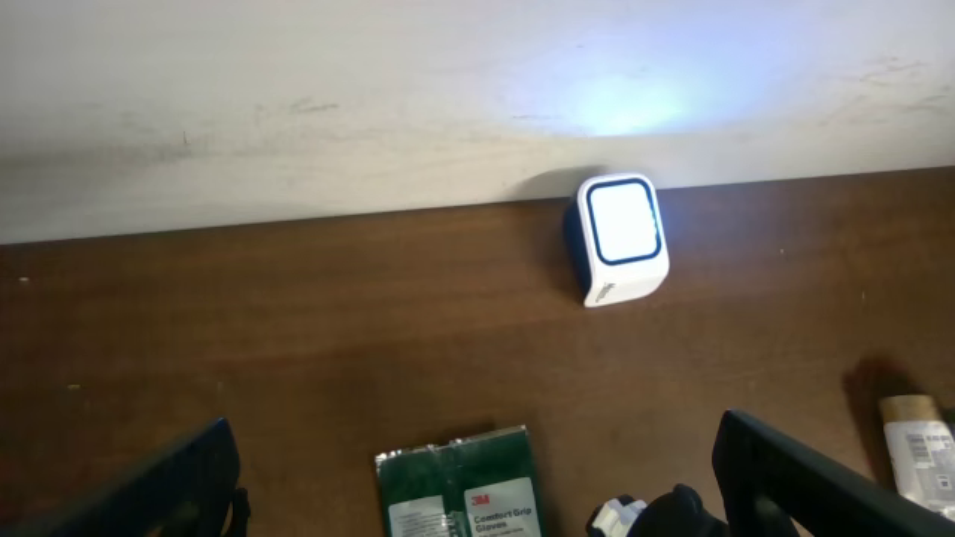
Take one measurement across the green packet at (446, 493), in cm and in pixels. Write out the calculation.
Actual size: about 14.0 cm
Endpoints: (383, 504), (536, 480)
Apparent size = sqrt((536 - 383)^2 + (504 - 480)^2) = 155 px
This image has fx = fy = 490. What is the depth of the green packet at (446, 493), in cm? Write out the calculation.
Distance from the camera = focal length * actual size / apparent size = 490 * 14.0 / 155 = 44.3 cm
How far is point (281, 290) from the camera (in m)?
0.504
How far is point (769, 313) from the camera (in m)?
0.566
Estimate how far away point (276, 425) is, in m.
0.451
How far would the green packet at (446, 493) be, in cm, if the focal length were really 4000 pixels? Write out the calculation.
Distance from the camera = focal length * actual size / apparent size = 4000 * 14.0 / 155 = 361.3 cm
